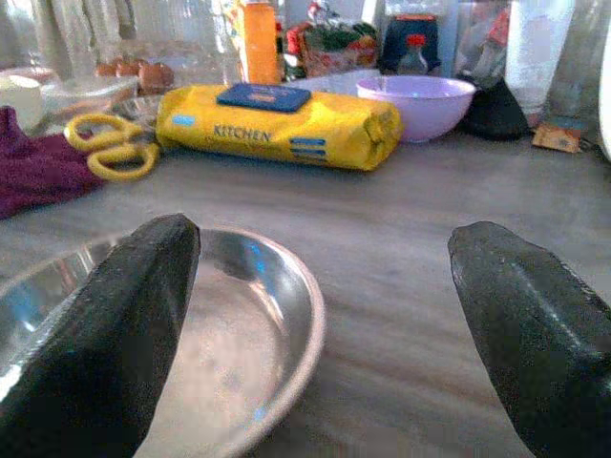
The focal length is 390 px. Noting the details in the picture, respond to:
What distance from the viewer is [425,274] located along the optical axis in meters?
0.227

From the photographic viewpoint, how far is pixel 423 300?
0.207 m

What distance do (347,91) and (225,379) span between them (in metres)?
0.425

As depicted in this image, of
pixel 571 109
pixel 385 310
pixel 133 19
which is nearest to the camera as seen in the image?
pixel 385 310

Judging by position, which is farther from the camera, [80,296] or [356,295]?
[356,295]

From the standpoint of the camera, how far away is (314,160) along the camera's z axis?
0.354 meters

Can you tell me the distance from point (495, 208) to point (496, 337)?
0.246 meters

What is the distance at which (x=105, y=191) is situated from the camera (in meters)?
0.340

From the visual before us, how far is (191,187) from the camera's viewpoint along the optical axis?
0.345 metres

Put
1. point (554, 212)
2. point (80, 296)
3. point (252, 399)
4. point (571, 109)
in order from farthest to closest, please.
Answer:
point (571, 109) → point (554, 212) → point (252, 399) → point (80, 296)

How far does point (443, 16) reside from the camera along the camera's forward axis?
53.3cm

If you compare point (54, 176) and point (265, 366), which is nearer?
point (265, 366)

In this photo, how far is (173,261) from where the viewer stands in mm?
79

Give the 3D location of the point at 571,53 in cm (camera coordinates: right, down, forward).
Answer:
(29.9, -19.2, 44.0)

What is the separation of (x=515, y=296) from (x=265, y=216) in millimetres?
235

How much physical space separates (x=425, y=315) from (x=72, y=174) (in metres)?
0.301

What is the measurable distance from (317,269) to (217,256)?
59 mm

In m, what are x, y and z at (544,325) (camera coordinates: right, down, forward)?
(0.038, 0.016, 0.062)

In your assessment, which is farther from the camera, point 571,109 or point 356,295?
point 571,109

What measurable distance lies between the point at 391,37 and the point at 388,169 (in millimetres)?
264

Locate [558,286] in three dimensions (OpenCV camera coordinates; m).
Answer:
(0.042, 0.011, 0.065)

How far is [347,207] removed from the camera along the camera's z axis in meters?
0.303

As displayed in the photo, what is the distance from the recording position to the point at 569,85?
0.456 metres
